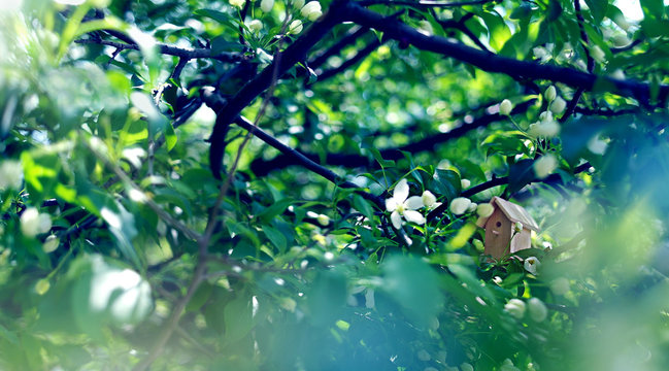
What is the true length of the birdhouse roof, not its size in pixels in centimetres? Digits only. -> 5.3
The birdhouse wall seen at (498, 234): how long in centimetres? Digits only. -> 4.9
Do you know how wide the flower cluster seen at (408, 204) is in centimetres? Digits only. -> 4.6
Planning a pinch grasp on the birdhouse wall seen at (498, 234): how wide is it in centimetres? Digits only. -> 2.4
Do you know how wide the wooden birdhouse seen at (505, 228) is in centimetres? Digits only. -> 5.5
